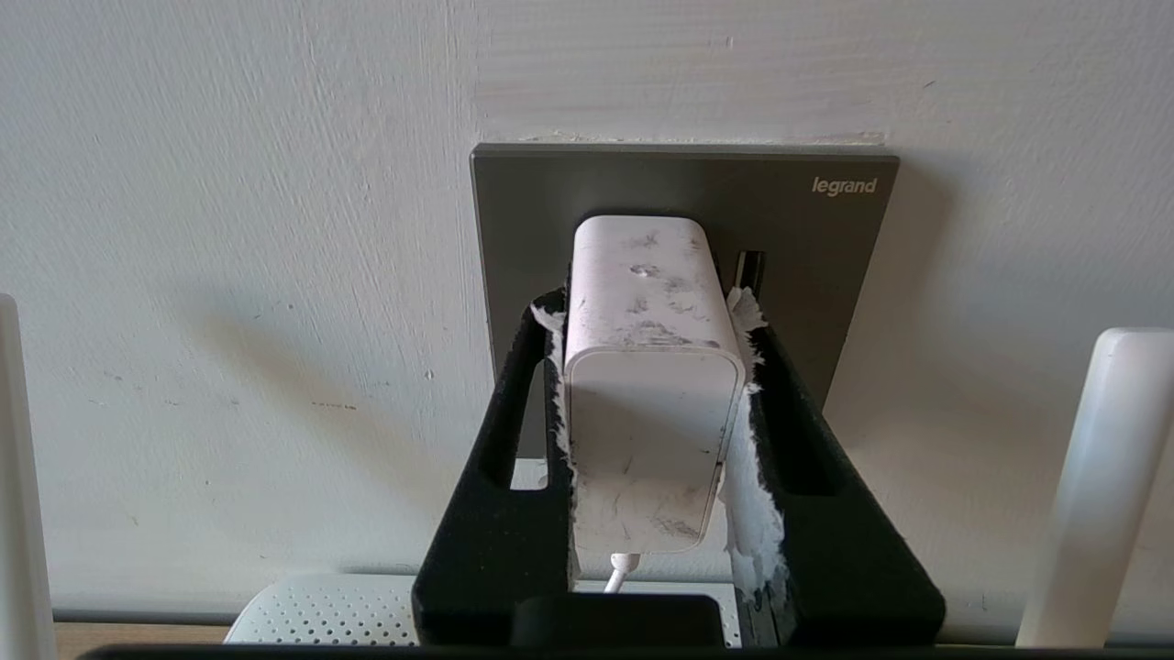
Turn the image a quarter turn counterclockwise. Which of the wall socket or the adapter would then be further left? The wall socket.
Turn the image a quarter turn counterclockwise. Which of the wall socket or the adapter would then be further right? The adapter.
